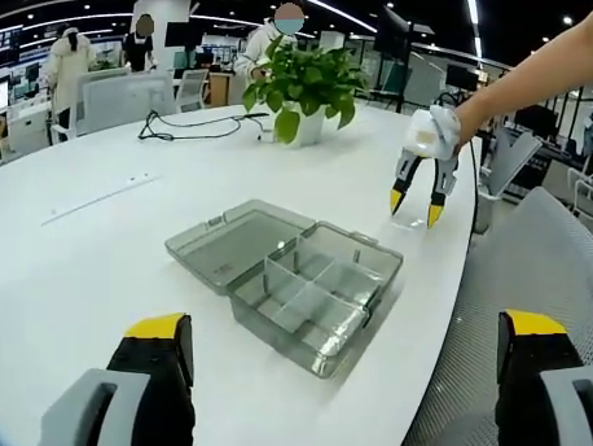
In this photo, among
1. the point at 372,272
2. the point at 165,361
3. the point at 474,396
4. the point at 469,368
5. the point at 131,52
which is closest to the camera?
the point at 165,361

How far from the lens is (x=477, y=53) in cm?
387.5

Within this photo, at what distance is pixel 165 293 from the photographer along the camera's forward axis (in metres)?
0.274

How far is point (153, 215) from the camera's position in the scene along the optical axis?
39.8cm

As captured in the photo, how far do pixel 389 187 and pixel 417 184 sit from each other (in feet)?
0.287

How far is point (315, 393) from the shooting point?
0.197 meters

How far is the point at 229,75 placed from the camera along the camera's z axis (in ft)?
14.274

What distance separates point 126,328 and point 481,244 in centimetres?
47.9

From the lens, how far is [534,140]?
97.1 cm

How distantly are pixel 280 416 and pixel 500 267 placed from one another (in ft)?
0.969

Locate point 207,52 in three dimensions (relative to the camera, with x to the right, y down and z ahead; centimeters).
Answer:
(-200.7, -342.5, 467.0)

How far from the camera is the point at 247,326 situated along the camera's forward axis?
243 mm

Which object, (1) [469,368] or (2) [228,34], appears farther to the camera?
(2) [228,34]

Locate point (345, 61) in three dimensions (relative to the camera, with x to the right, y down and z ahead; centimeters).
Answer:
(12.0, -44.0, 64.4)

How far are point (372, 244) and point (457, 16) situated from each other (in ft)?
18.115

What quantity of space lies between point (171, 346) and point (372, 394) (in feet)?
0.607

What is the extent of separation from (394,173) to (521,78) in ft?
1.321

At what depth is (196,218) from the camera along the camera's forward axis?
406 mm

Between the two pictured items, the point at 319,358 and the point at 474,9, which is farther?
the point at 474,9

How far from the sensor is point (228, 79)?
14.382 feet

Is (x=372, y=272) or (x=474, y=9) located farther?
(x=474, y=9)

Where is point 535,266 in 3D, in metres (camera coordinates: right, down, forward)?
(0.252, 0.056, 0.207)

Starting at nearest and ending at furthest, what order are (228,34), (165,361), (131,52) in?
(165,361)
(131,52)
(228,34)
